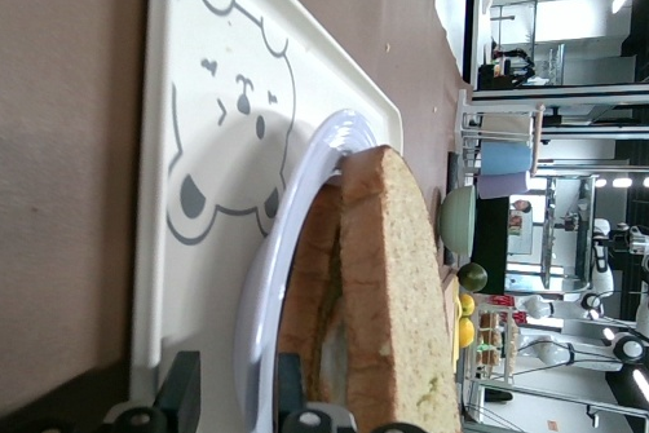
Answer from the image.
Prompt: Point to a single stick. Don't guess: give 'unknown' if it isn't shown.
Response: unknown

Prompt: Align with the bread located at (x=401, y=308): left or right? Don't guess: give 'unknown' if it isn't shown.
Response: right

